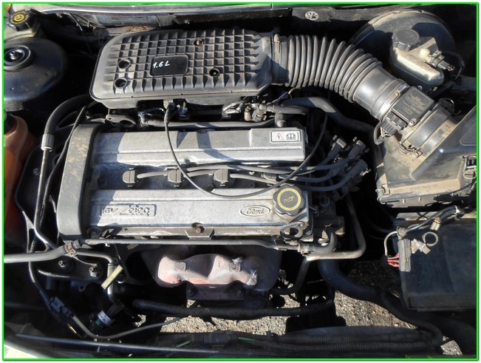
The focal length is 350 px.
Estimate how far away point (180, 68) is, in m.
0.758
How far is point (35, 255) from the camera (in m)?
0.651
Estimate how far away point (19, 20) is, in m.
0.757
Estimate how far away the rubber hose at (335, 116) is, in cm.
78.1
